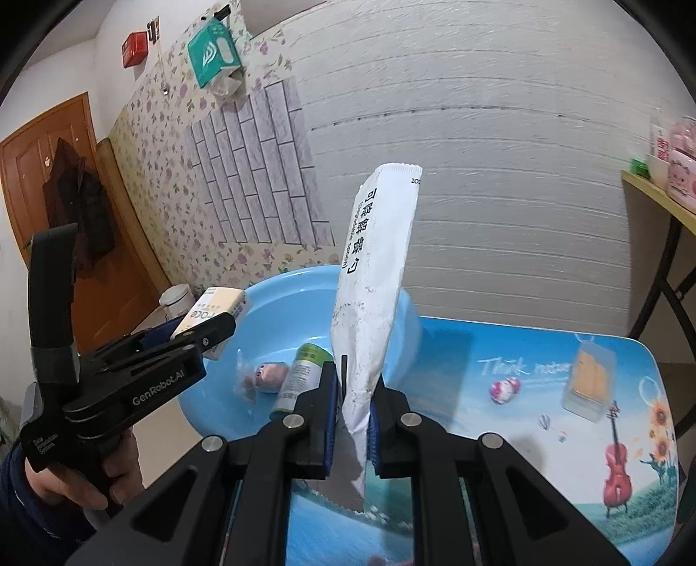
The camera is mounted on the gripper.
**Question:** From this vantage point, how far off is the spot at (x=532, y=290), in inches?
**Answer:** 26.5 inches.

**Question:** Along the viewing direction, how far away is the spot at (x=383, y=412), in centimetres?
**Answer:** 8.1 centimetres.

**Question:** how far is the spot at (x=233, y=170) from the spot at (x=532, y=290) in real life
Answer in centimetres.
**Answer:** 113.3 centimetres.

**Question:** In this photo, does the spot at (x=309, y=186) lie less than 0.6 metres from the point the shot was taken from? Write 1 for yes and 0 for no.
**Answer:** 0

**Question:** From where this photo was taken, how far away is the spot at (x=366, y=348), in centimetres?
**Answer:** 9.7 centimetres.

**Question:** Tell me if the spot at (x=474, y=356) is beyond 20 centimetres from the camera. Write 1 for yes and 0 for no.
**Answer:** 1

